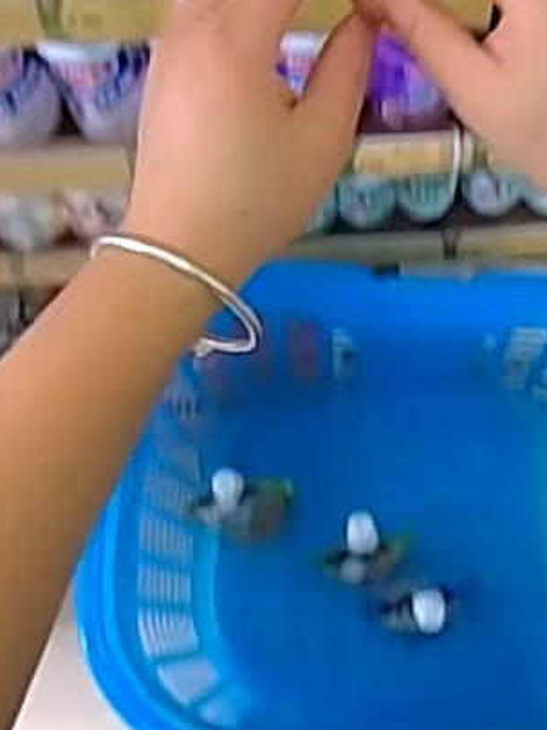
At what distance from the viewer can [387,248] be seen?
944 mm

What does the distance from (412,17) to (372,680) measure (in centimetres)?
71.3

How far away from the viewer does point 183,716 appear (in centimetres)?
73.0

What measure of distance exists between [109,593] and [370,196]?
37.9cm

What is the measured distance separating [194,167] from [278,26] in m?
0.055

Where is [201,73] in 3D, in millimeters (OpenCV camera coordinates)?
(-24, -96, 358)

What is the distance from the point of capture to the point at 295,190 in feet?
1.209

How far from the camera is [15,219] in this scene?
0.889 meters

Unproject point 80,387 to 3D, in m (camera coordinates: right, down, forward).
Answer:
(-0.060, 0.006, 0.354)

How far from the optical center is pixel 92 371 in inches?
14.02

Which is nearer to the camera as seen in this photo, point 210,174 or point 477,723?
point 210,174

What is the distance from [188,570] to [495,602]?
10.45 inches

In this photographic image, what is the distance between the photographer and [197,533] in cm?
93.4

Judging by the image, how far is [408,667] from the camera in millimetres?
971

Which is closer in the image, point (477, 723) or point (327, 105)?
point (327, 105)

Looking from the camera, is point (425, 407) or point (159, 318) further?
point (425, 407)

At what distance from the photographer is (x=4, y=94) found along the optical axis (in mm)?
682

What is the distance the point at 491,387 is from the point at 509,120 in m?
0.635

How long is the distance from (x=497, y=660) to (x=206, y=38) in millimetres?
732

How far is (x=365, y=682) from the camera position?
0.967m

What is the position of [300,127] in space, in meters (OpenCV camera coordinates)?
(0.009, -0.080, 0.365)
